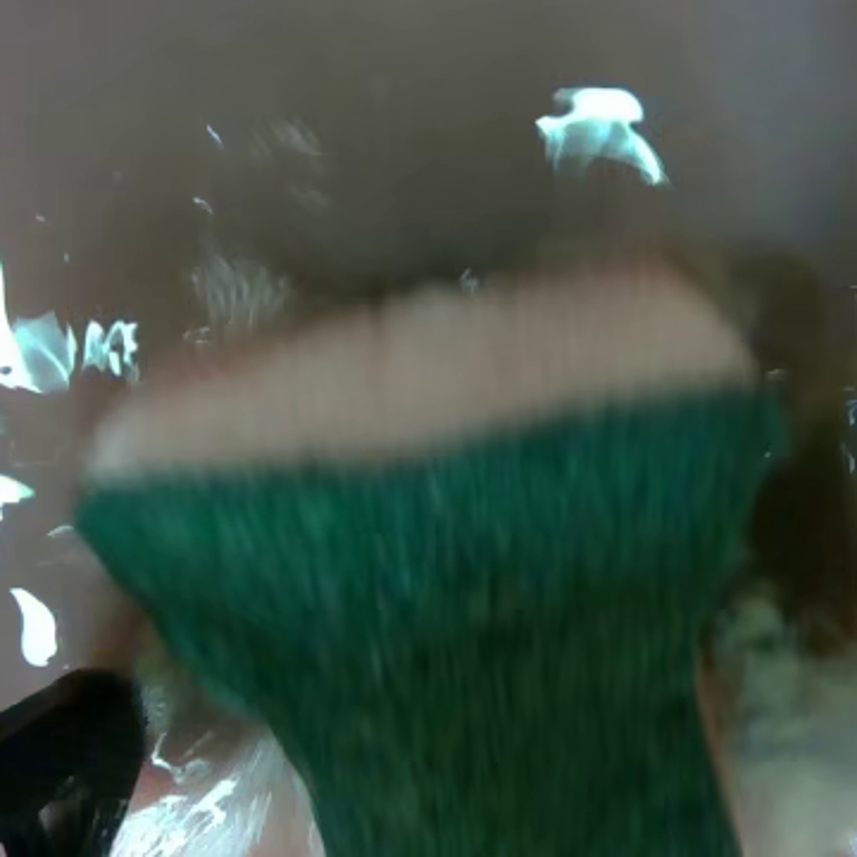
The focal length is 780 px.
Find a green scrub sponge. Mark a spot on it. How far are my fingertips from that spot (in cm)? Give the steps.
Where the fingertips would meet: at (507, 704), depth ~ 9.5 cm
Green scrub sponge: at (443, 572), depth ~ 7.5 cm
Forward = object depth - fingertip depth = 7.5 - 9.5 = -2.0 cm
Right of the fingertips ~ -0.6 cm
Down from the fingertips ~ -2.0 cm
Distance = sqrt(forward**2 + right**2 + down**2) = sqrt((-2.0)**2 + (-0.6)**2 + (-2.0)**2) = 2.9 cm
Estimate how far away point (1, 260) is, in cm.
7.1
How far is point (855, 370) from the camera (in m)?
0.085
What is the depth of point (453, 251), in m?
0.075
